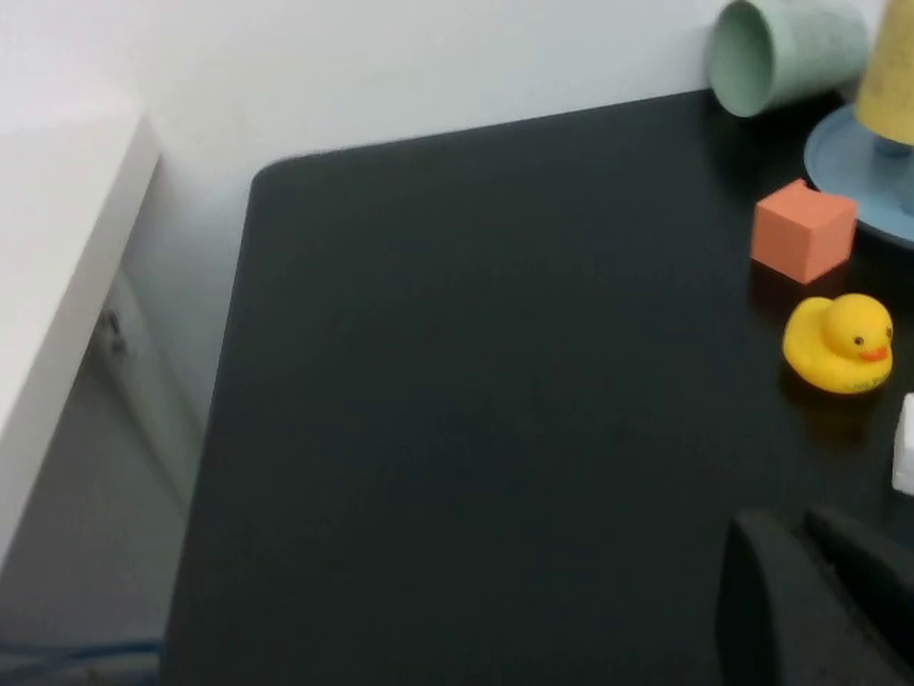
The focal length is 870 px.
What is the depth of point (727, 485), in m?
0.39
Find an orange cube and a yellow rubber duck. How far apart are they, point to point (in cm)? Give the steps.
Orange cube: at (803, 230), depth ≈ 48.3 cm
Yellow rubber duck: at (841, 345), depth ≈ 41.8 cm
Difference across the image ≈ 6.4 cm
Depth difference = 48.3 - 41.8 = 6.5 cm
Straight-line distance = √(difference across the image² + depth difference²) = √(6.4² + 6.5²) = 9.1 cm
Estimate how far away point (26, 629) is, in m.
1.11
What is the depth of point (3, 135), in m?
0.66
